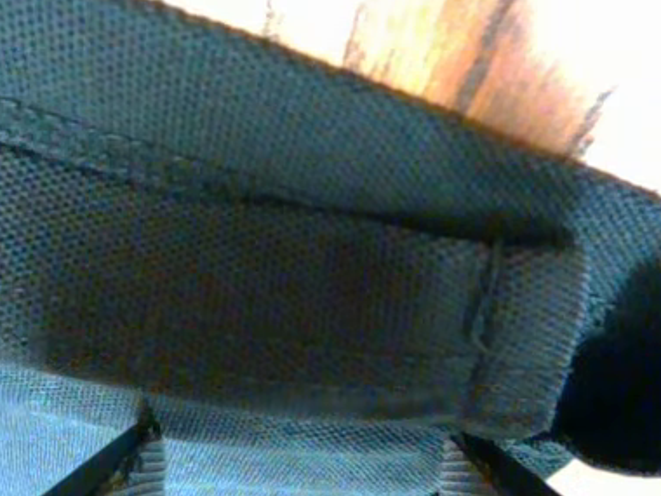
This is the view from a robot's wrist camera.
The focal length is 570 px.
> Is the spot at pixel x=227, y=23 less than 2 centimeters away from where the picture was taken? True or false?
false
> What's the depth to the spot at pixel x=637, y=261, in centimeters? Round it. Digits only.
7
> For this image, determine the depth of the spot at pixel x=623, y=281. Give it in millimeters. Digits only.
72
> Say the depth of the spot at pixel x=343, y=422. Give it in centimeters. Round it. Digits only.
8
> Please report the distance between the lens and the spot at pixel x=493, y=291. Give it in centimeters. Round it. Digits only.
7
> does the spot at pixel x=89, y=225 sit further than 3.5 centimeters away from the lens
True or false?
true
